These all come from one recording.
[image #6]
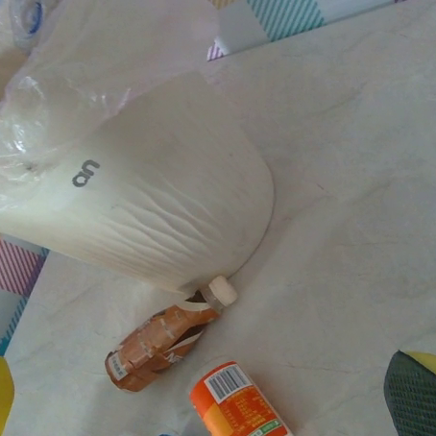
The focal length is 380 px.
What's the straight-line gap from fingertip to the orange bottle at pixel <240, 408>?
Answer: 24.8 cm
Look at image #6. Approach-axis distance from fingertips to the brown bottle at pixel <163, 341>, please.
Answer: 23.9 cm
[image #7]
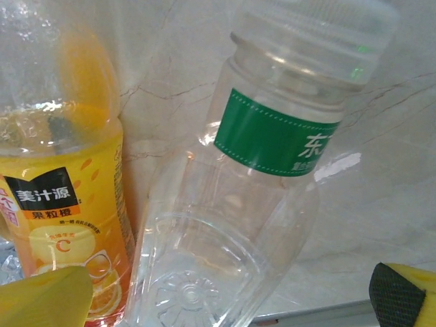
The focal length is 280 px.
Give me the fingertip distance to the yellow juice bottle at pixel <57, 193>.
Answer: 7.9 cm
